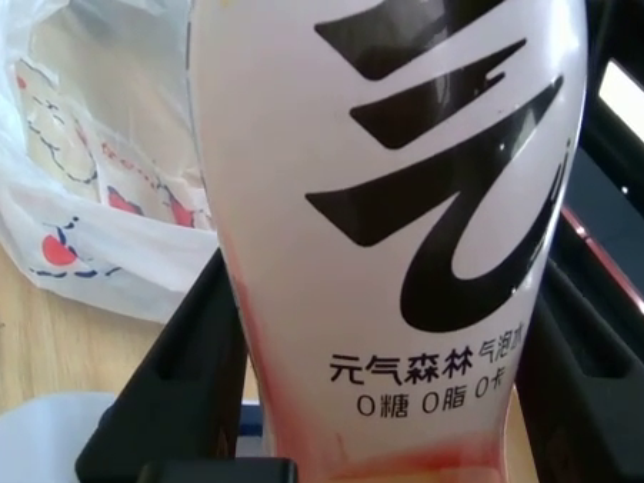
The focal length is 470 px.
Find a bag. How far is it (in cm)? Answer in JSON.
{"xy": [46, 79], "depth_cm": 30.9}
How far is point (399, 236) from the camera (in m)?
0.07
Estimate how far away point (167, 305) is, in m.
0.24
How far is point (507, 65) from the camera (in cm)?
5.6
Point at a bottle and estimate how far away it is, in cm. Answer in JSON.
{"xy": [389, 109], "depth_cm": 5.6}
